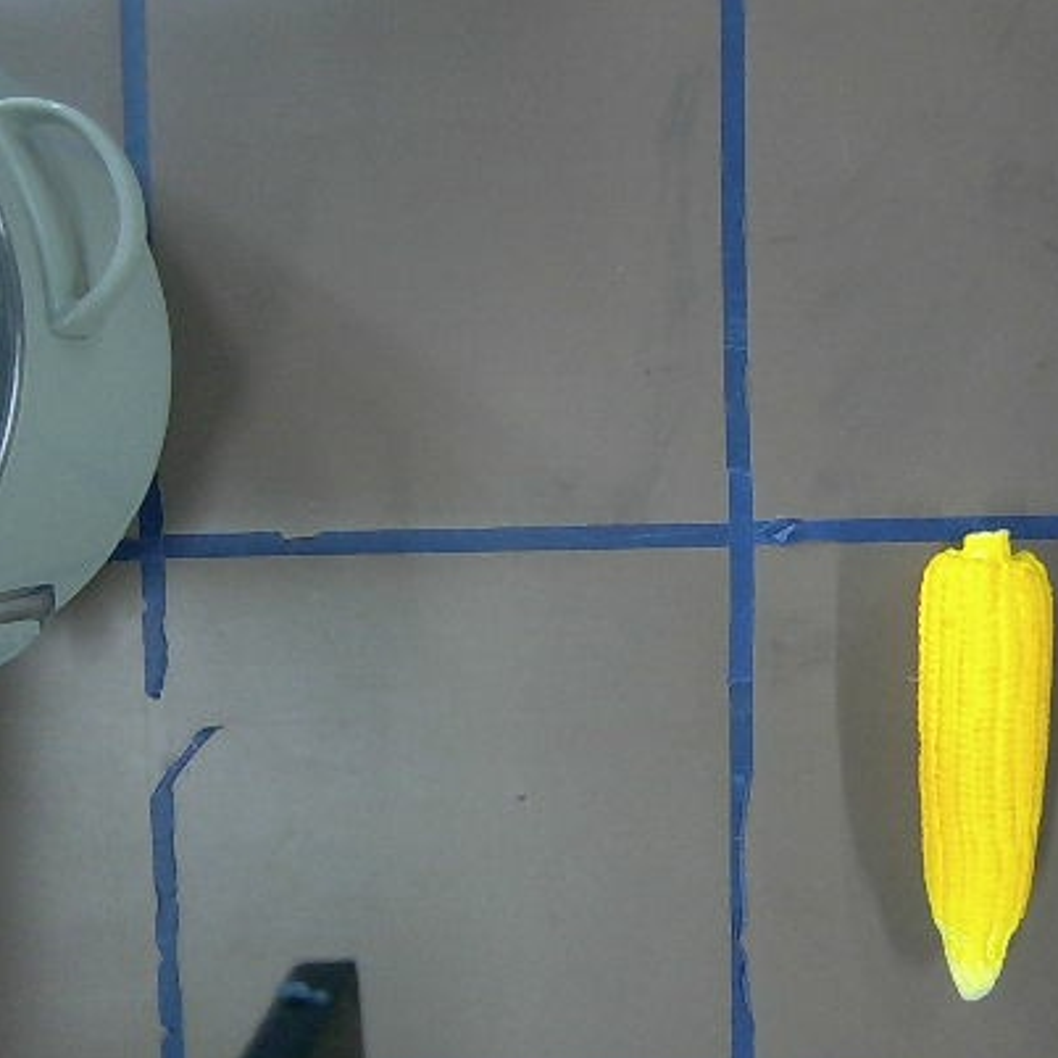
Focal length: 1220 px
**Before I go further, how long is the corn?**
18.4 centimetres.

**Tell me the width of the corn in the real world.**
5.0 centimetres.

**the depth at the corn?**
46.4 centimetres.

